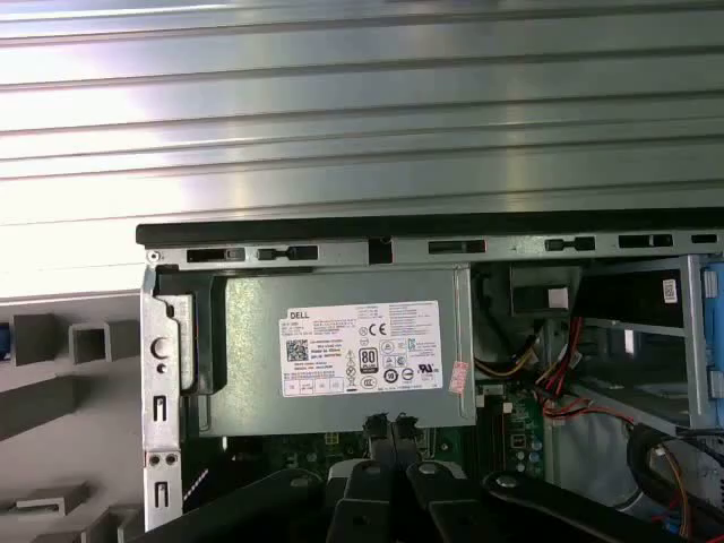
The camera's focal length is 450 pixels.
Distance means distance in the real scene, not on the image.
Prompt: What distance is there between the spot at pixel <68, 309> and the spot at pixel <697, 454>? No need to be exact.
Response: 54 centimetres

Prompt: Compute the norm of the vector from the spot at pixel <482, 123> to the spot at pixel <445, 386>. No need to be exact.
Response: 26 centimetres

Prompt: Let me know whether the spot at pixel <445, 386> is farther from the camera than 10 centimetres. (yes/no)
Response: yes

Prompt: Which one is closer to the lens, the power supply near <338, 341> or the spot at pixel <482, 123>, in this image?
Response: the power supply near <338, 341>

Prompt: Say the depth of the spot at pixel <697, 454>. No need to be exact.
Response: 37 centimetres

Prompt: From where this photo was taken, how far away is the spot at pixel <432, 201>? No need to be exact.
Response: 38 centimetres

